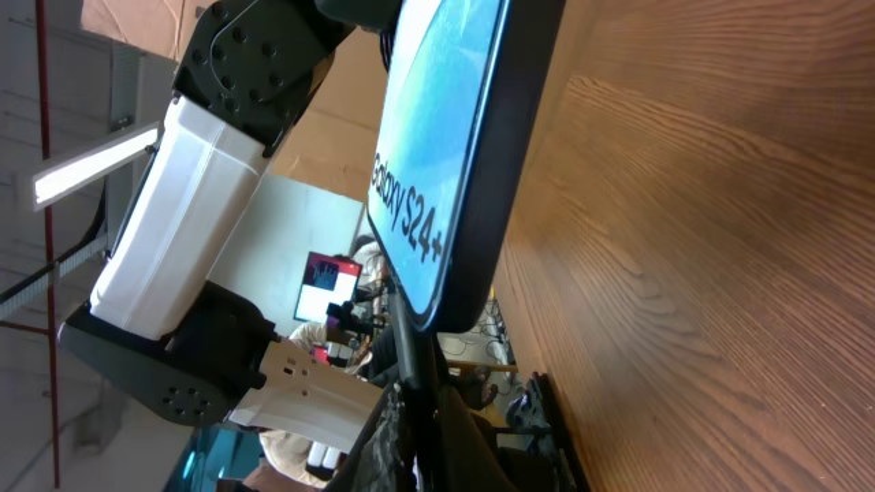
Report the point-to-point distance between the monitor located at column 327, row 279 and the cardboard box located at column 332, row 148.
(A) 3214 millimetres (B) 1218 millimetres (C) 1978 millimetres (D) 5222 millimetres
(C) 1978 millimetres

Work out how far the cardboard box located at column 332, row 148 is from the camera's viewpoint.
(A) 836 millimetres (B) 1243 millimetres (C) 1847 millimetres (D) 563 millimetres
(A) 836 millimetres

